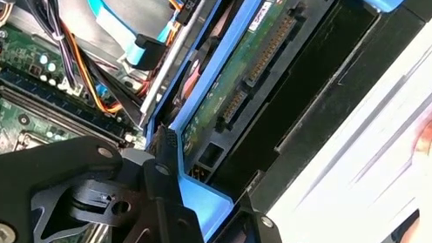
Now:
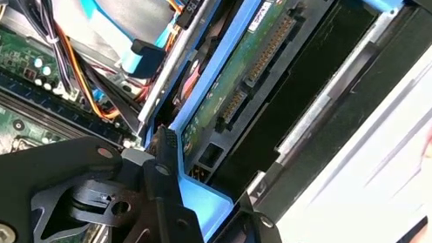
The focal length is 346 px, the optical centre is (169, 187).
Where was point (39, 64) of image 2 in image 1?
[44, 61]
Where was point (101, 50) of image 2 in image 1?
[104, 47]
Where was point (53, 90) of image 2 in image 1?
[58, 85]
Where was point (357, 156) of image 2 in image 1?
[351, 150]
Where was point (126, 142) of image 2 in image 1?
[128, 136]
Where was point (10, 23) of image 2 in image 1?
[16, 21]
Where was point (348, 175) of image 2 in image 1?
[343, 169]
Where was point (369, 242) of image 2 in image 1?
[363, 234]
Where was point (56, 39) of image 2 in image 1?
[61, 36]
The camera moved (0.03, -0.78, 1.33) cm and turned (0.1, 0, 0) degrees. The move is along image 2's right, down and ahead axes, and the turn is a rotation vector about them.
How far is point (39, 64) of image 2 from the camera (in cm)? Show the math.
In image 1: (44, 61)
Lens distortion: small
Without the rotation = (44, 61) rotated by (-0.1, 0, 0) degrees = (44, 62)
Shift in x = 44 − 39 = 5 px, too small to triangulate
Estimated depth ≈ 31.6 cm
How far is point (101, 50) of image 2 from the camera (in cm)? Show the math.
In image 1: (104, 47)
Lens distortion: small
Without the rotation = (104, 47) rotated by (-0.1, 0, 0) degrees = (104, 48)
Shift in x = 104 − 101 = 3 px, too small to triangulate
Estimated depth ≈ 32.9 cm
